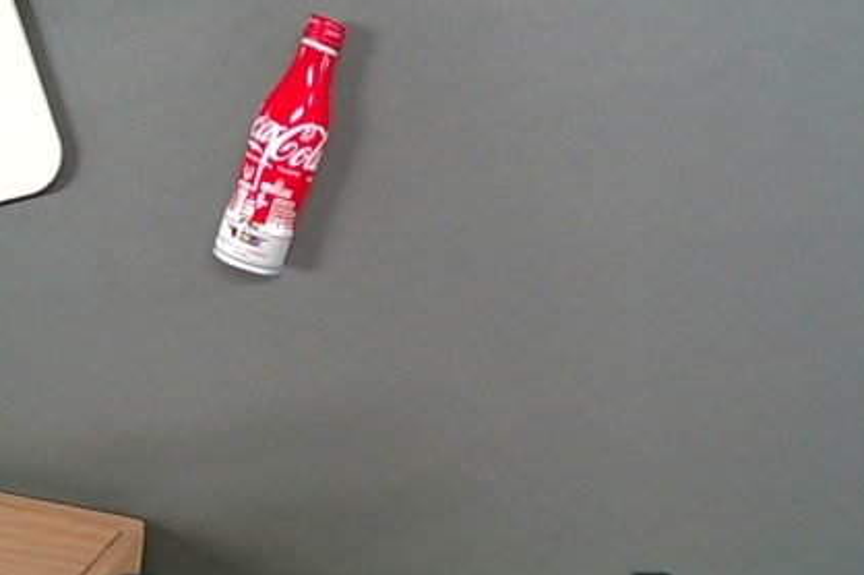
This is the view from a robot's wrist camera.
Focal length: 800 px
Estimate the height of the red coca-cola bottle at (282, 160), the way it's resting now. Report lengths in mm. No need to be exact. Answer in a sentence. The red coca-cola bottle at (282, 160) rises 44 mm from the tabletop.
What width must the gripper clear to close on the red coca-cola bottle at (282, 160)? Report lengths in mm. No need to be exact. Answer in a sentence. Side to side, the width of the red coca-cola bottle at (282, 160) is about 52 mm.
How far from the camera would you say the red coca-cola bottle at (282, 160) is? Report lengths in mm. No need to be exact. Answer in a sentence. The z-distance from the camera to the red coca-cola bottle at (282, 160) is 563 mm.
